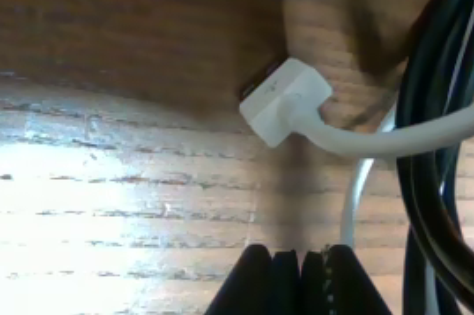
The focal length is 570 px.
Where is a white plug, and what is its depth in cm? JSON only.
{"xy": [298, 81], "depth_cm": 11.3}
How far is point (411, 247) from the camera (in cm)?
13.3
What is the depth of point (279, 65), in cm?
11.3
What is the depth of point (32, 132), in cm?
9.5
